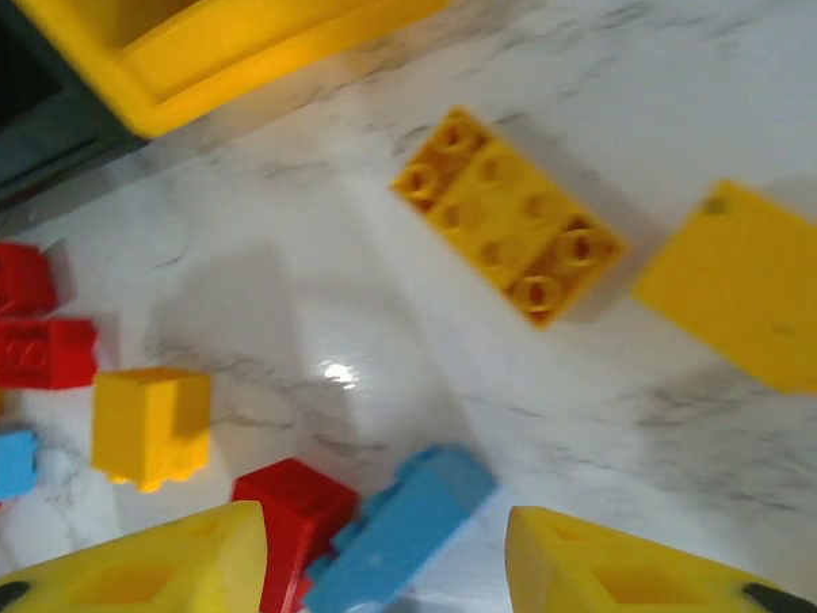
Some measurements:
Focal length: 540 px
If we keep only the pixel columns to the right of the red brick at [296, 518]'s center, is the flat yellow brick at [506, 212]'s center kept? yes
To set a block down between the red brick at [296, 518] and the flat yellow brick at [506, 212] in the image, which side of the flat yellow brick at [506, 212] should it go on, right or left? left
